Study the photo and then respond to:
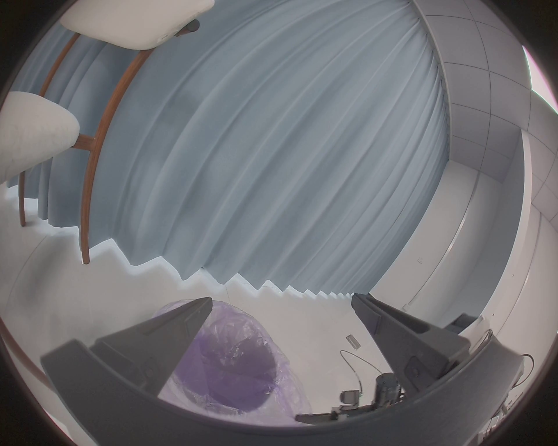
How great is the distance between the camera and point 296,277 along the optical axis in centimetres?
87.4

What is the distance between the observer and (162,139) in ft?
1.047

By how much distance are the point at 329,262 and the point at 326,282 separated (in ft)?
0.779

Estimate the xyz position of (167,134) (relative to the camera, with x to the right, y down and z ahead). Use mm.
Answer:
(-313, -250, 315)

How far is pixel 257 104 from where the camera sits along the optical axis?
411 mm

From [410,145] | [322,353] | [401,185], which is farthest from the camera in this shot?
[401,185]

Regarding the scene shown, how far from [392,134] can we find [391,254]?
152.7 cm

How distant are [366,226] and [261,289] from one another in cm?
83.6

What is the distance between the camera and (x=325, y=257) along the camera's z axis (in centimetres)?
94.8

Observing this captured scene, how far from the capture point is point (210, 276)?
0.658 meters

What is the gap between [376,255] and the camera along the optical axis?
4.497 ft

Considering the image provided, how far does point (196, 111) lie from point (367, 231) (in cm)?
119.4

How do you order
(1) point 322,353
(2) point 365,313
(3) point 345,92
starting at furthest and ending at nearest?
(1) point 322,353, (3) point 345,92, (2) point 365,313

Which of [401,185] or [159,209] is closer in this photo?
[159,209]

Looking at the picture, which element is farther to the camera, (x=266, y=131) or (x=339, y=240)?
(x=339, y=240)

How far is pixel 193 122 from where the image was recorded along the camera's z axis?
31.0cm

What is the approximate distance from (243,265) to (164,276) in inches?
15.19

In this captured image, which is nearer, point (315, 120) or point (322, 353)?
point (315, 120)

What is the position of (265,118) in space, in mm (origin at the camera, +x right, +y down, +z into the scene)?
(-46, -329, 410)

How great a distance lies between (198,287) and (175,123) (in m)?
0.607

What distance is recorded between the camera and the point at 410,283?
5.365 feet

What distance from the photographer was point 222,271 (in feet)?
2.024

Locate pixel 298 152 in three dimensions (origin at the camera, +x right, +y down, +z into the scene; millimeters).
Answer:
(69, -264, 524)
